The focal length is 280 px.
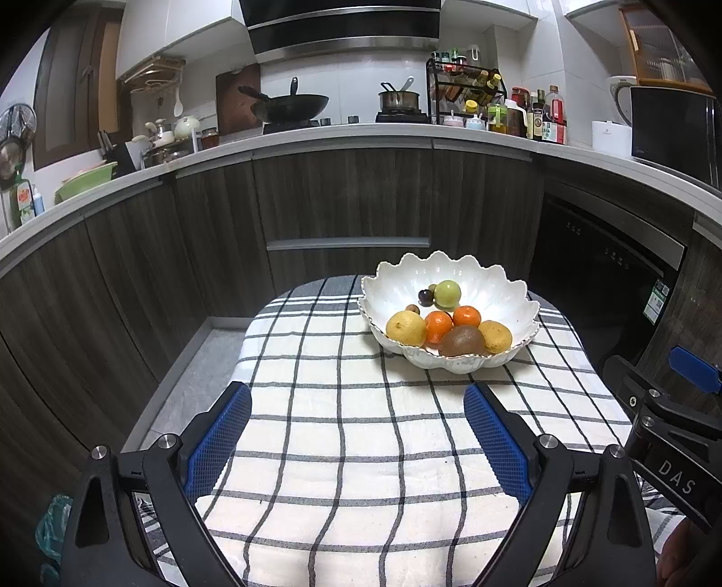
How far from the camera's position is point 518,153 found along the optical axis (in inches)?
27.68

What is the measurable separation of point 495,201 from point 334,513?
0.952 metres

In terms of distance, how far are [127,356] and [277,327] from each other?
663 millimetres

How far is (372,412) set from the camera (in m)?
0.316

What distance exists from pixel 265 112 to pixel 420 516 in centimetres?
123.7

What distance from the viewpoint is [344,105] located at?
1.117 meters

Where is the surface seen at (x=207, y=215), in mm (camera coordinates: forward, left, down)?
(907, 572, -349)

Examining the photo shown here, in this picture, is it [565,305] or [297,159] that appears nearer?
[565,305]

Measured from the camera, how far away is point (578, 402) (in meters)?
0.279

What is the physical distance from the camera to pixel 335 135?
72.6cm

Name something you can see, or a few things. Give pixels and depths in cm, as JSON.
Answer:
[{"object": "white scalloped bowl", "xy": [479, 276], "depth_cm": 48.6}, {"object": "pot", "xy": [400, 100], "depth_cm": 84.1}, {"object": "wok", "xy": [293, 106], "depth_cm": 83.7}, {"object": "brown kiwi", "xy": [463, 341], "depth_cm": 33.6}, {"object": "checked cloth", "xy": [343, 407], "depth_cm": 32.4}, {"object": "green fruit", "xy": [447, 294], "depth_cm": 45.1}]

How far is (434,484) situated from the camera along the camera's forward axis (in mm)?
230

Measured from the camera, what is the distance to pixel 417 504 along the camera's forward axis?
21.3 centimetres

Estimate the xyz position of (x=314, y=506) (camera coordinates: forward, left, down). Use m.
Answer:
(0.217, 0.042, 0.193)

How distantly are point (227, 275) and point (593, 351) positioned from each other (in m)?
1.301

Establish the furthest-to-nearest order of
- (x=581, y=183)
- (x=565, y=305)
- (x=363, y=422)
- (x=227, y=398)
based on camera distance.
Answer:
1. (x=565, y=305)
2. (x=581, y=183)
3. (x=363, y=422)
4. (x=227, y=398)

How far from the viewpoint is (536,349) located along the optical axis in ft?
1.241

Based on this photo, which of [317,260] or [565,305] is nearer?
[565,305]
